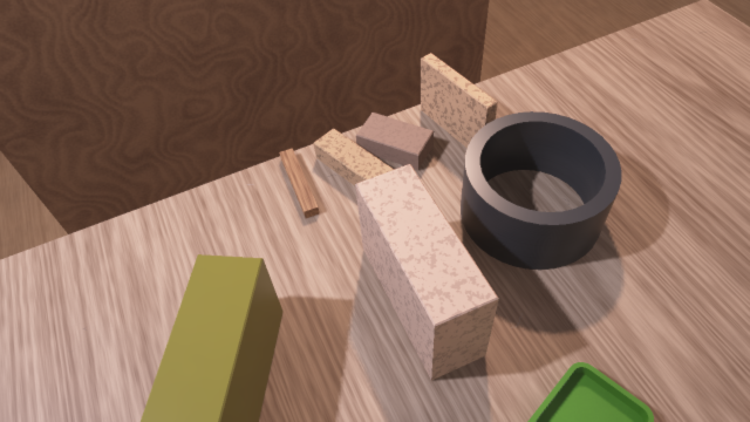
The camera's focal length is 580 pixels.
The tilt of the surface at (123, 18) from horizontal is 90°.
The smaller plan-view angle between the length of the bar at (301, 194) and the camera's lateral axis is 68°.
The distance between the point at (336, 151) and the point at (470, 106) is 10.0 centimetres.
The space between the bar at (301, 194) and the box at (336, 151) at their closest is 1.5 centimetres.
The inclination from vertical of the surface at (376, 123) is 90°.
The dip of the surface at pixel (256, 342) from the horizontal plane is 90°.
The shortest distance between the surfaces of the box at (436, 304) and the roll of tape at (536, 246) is 3.3 centimetres.
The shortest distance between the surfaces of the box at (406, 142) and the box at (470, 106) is 1.8 centimetres.
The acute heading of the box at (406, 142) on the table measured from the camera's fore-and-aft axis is 59°.
